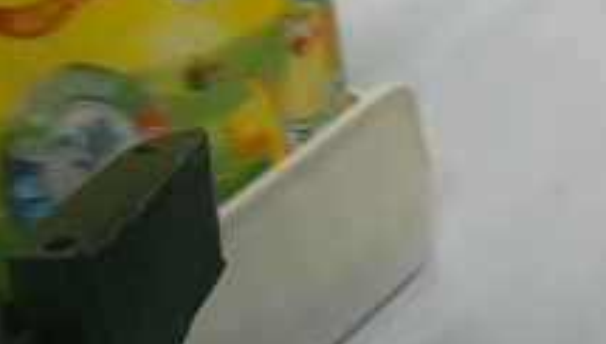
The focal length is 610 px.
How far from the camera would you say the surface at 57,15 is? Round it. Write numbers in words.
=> fifteen centimetres
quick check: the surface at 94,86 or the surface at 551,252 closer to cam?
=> the surface at 94,86
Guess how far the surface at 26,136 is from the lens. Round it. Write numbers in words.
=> sixteen centimetres
